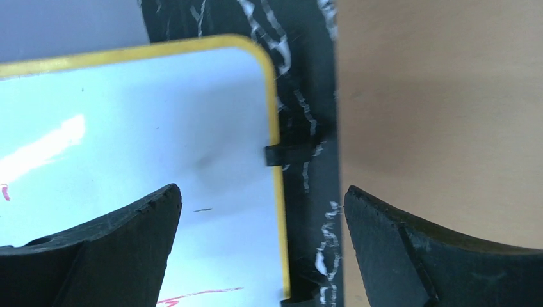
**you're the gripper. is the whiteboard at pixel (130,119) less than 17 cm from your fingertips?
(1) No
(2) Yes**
(2) Yes

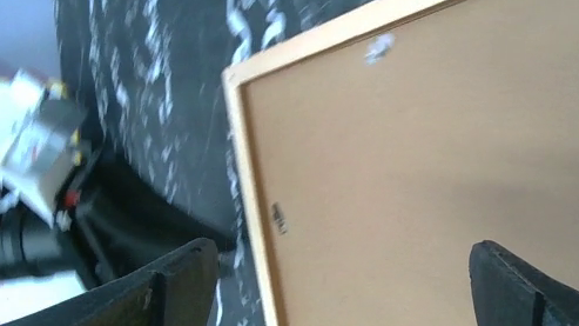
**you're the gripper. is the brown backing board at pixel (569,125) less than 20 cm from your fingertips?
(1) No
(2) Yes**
(2) Yes

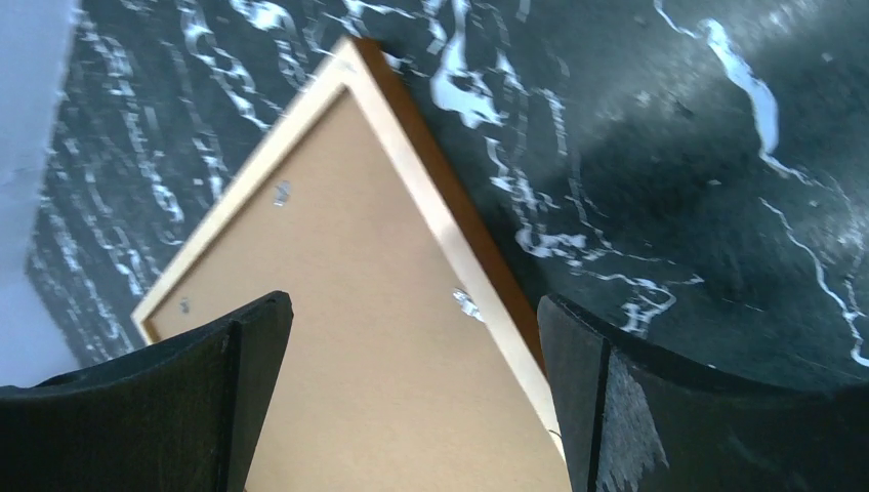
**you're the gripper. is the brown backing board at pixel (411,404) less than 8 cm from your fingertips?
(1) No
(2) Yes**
(1) No

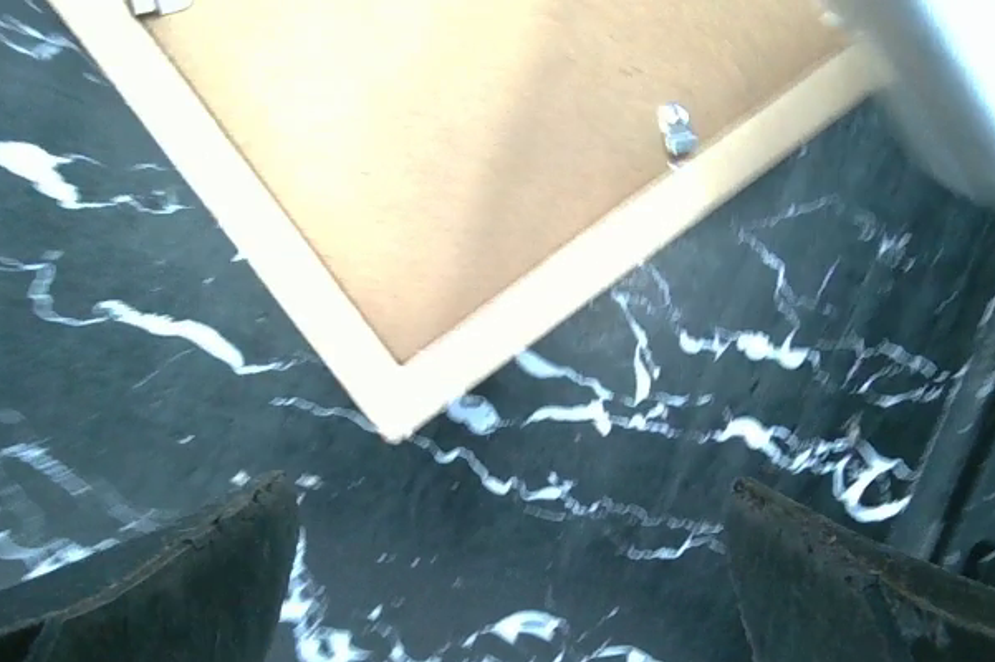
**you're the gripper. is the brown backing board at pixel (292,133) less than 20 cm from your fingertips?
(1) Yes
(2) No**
(1) Yes

